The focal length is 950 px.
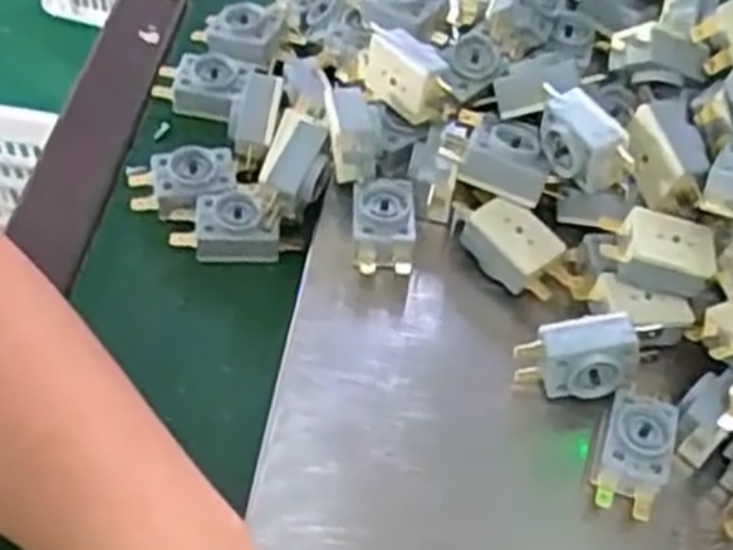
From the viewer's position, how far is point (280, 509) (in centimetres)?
35.0

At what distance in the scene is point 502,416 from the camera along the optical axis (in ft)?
1.255

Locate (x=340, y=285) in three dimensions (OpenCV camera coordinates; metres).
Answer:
(-0.011, 0.005, 0.416)

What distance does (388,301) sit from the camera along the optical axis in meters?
0.413

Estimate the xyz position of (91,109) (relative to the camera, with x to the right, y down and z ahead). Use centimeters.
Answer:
(-17.6, -10.5, 63.4)

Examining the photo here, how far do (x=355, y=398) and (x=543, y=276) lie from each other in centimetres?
9.7

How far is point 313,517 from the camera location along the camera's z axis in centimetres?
34.8

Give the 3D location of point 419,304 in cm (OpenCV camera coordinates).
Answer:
(2.3, 1.3, 40.8)

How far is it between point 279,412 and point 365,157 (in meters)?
0.118

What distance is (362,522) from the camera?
13.72 inches

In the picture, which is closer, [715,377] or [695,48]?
[715,377]

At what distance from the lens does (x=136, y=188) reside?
1.514 ft

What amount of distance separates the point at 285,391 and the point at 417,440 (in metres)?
0.057

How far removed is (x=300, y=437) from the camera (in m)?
0.369

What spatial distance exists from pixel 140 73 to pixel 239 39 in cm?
11.8

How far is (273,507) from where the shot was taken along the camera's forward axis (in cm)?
35.0

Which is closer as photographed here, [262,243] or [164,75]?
[262,243]

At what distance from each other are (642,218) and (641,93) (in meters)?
0.063

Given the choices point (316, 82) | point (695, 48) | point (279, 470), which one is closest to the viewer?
point (279, 470)

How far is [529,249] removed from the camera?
1.334ft

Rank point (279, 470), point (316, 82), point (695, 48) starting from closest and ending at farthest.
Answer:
point (279, 470), point (695, 48), point (316, 82)

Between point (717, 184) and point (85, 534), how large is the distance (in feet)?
0.881
